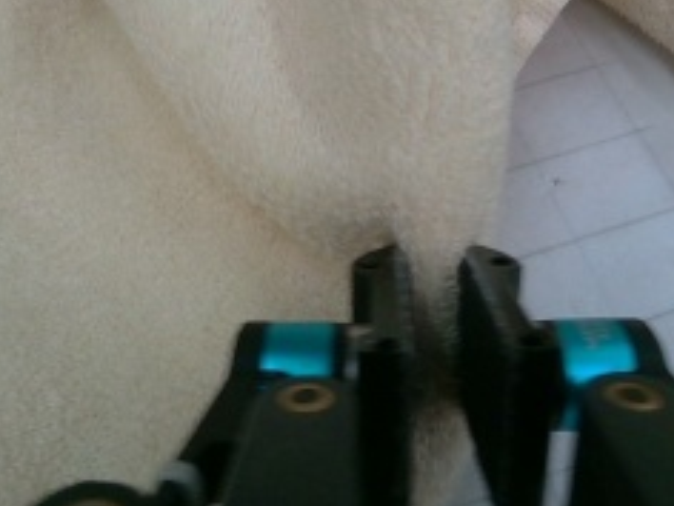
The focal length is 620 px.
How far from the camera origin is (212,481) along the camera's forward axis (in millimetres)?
68

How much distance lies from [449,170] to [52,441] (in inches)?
2.84

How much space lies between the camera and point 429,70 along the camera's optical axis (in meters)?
0.097

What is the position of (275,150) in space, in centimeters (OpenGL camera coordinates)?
(-1.0, 1.7, -10.5)

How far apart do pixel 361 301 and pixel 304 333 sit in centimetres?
1.1

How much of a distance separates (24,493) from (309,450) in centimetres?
5.4

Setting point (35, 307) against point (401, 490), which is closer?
point (401, 490)

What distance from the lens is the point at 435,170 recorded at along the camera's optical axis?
96 millimetres

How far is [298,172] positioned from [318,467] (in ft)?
0.185

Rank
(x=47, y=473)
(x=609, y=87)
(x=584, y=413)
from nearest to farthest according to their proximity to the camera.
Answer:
1. (x=584, y=413)
2. (x=47, y=473)
3. (x=609, y=87)

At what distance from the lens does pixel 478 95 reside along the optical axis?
96 millimetres

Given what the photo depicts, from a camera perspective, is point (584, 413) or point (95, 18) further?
point (95, 18)

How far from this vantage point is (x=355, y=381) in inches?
2.89

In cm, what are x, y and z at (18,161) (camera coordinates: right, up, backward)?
(-6.0, 1.7, -12.0)

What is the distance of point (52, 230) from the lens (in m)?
0.110

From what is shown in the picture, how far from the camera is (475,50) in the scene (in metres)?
0.096

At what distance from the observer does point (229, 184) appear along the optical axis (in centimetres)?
11.4

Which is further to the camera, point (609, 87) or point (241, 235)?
point (609, 87)

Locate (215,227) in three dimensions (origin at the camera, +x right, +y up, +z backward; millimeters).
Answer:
(-21, 4, -111)

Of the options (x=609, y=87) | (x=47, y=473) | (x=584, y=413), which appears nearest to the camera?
(x=584, y=413)

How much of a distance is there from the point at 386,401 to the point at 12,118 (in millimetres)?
99

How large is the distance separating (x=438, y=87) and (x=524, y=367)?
47mm

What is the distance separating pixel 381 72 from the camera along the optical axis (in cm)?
10.0
